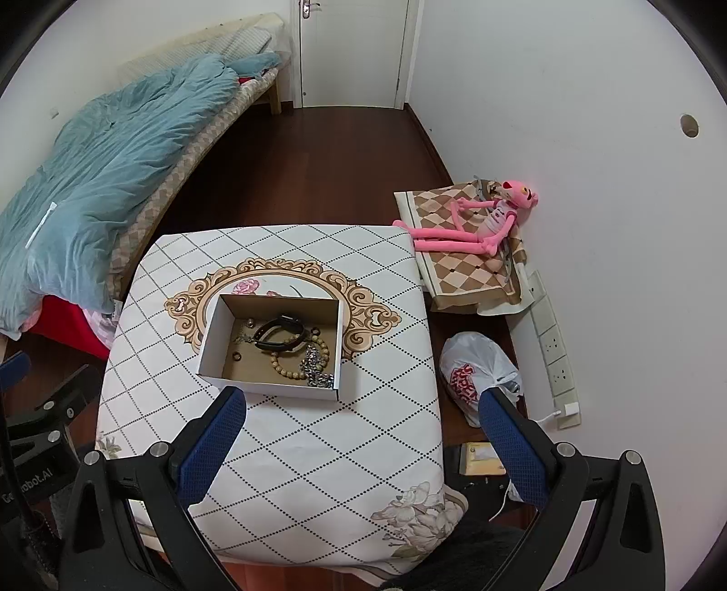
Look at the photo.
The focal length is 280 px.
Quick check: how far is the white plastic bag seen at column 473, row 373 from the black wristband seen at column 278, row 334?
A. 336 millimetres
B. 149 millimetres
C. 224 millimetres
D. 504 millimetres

D

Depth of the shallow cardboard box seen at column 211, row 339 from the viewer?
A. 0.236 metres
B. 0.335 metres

B

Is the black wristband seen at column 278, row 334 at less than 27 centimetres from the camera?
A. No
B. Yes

A

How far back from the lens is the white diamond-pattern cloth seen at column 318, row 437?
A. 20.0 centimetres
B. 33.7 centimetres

B

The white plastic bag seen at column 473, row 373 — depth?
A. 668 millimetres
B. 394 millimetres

A

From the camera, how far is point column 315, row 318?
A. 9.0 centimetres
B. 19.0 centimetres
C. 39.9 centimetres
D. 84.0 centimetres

C

